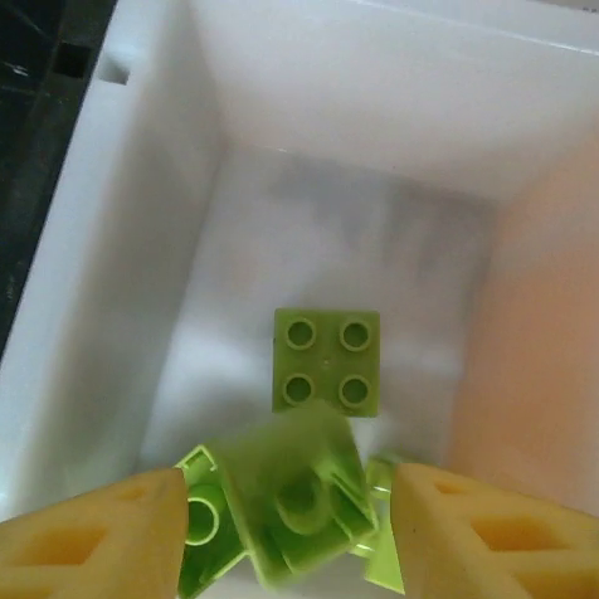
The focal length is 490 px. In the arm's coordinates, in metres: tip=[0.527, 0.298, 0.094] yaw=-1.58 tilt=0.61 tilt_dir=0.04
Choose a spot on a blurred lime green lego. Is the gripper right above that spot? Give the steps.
Blurred lime green lego: at (298, 510)
Going straight down, the gripper lands at: (291, 461)
Offset right in the image ≈ 0.001 m
Offset up in the image ≈ -0.013 m
Image right, in the arm's axes = (cos(yaw), sin(yaw)) = (cos(-1.58), sin(-1.58)) = (-0.009, -1.000)
Image up, in the arm's axes = (-sin(yaw), cos(yaw)) = (1.000, -0.009)
Move = offset right * image right + offset up * image up = 0.001 * (-0.009, -1.000) + (-0.013) * (1.000, -0.009) = (-0.013, -0.001) m
Goal = tip + move = (0.527, 0.298) + (-0.013, -0.001) = (0.514, 0.297) m
Distance to move = sqrt((-0.013)^2 + (-0.001)^2) = 0.013 m
Lined up (within 0.02 m)? 0.013 < 0.02, so yes
